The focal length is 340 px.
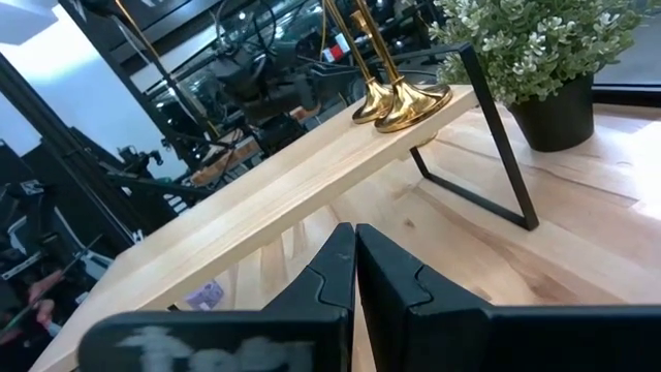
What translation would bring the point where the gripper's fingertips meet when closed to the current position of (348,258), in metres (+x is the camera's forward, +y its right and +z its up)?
(-0.030, -0.006, 0.001)

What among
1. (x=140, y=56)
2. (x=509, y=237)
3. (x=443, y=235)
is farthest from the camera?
(x=140, y=56)

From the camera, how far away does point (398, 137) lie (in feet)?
0.82

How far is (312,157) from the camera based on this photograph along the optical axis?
0.33m

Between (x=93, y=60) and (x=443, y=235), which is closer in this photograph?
(x=443, y=235)

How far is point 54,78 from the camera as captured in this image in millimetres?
2742

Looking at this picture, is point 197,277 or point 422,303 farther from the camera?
point 197,277

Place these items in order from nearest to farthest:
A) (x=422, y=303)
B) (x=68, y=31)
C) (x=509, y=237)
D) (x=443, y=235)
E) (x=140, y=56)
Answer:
1. (x=422, y=303)
2. (x=509, y=237)
3. (x=443, y=235)
4. (x=68, y=31)
5. (x=140, y=56)

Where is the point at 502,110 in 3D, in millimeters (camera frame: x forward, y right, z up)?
(531, 278, 121)

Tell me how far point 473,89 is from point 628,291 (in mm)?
172

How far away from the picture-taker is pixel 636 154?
31.2cm

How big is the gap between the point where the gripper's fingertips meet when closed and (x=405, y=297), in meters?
0.05

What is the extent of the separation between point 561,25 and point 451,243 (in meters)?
0.22

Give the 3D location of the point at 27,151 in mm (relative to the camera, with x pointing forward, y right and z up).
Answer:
(2592, -2366, 269)

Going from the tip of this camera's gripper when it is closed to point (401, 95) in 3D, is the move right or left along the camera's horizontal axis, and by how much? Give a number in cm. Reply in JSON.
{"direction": "right", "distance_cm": 4.7}

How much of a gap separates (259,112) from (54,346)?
0.43m

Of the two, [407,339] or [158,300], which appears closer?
[407,339]

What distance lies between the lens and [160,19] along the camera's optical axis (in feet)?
11.24

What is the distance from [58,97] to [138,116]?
64.4cm

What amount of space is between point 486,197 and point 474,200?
0.01 metres

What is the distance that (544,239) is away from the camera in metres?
0.29

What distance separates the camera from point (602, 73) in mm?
418

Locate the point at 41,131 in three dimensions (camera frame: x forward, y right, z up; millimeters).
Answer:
(625, -543, 102)

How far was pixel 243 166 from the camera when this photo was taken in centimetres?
172.2

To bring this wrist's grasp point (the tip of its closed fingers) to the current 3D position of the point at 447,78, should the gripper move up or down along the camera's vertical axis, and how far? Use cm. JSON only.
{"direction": "up", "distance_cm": 13.3}

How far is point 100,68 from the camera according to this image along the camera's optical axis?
2.77 metres

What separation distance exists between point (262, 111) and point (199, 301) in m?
0.33
